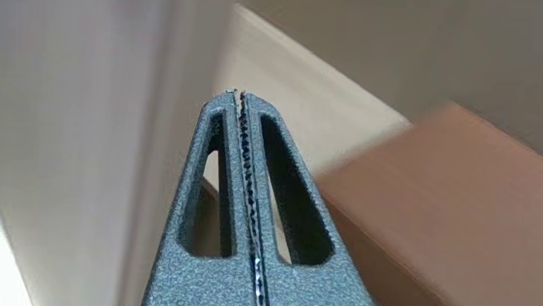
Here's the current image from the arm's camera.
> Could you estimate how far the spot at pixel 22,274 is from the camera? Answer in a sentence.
Its depth is about 101.3 cm.
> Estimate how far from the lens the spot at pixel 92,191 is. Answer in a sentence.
It's roughly 50.3 cm from the lens.
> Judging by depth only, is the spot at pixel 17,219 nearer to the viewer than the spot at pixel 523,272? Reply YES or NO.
NO
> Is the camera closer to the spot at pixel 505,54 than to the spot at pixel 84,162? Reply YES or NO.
NO
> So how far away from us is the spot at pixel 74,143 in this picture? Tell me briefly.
Looks like 52.1 cm.
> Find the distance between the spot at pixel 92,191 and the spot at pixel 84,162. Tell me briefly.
3.1 cm
